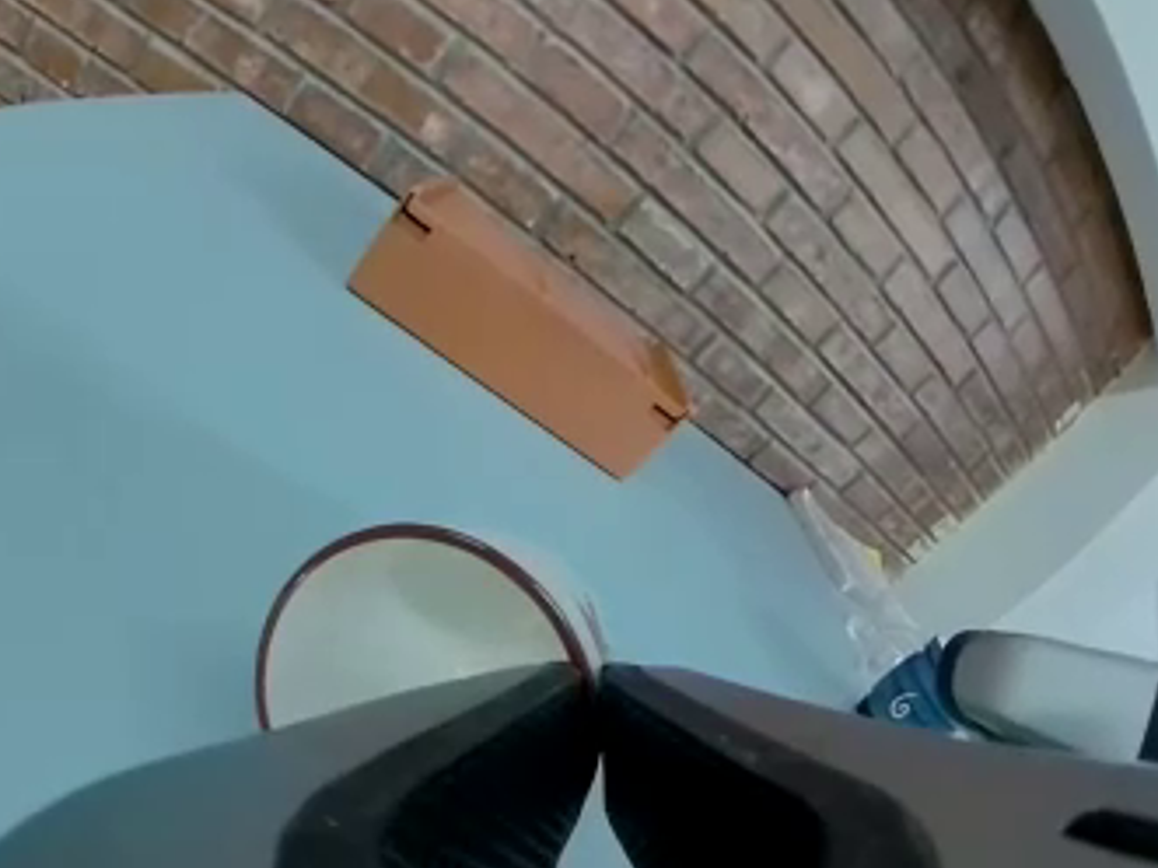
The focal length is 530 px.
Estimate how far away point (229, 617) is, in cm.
14.0
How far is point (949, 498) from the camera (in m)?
0.800
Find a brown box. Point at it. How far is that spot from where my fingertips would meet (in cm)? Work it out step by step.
Where the fingertips would meet: pixel (611, 655), depth ≈ 11.0 cm
Brown box: pixel (446, 267), depth ≈ 31.5 cm
Forward = object depth - fingertip depth = 31.5 - 11.0 = 20.5 cm
Right of the fingertips ≈ -8.7 cm
Down from the fingertips ≈ -14.3 cm
Total distance = √(forward² + right² + down²) = √(20.5² + (-8.7)² + (-14.3)²) = 26.5 cm
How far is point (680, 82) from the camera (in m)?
0.477
